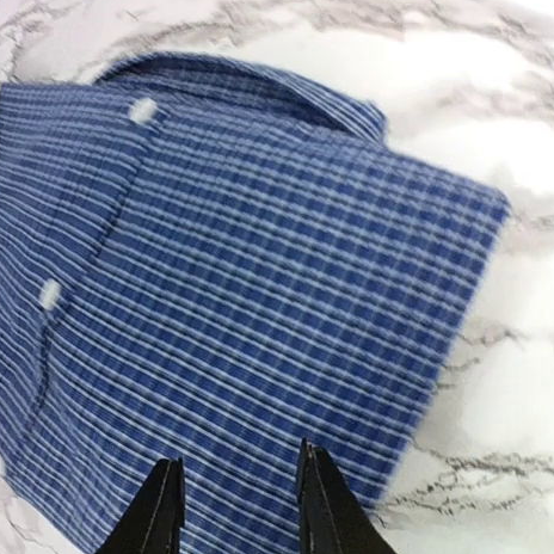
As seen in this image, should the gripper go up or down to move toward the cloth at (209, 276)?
up
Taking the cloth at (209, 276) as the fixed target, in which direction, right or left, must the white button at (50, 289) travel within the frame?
right
